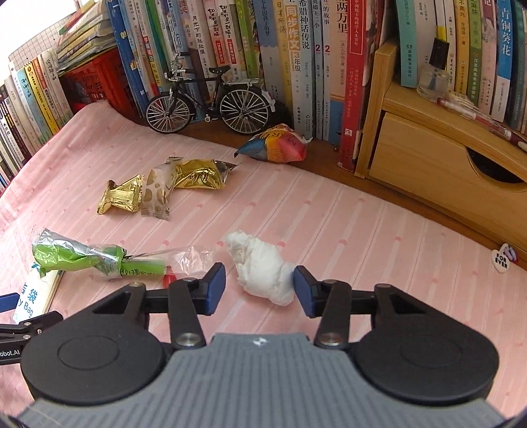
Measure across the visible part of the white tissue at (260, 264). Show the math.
Real size ~ 3.9 cm
Opposite edges: (249, 292), (270, 243)
Size in the image = sqrt((270 - 249)**2 + (292 - 243)**2) = 53 px
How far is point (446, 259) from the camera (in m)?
0.17
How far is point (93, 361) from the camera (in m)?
0.04
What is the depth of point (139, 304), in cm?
7.2
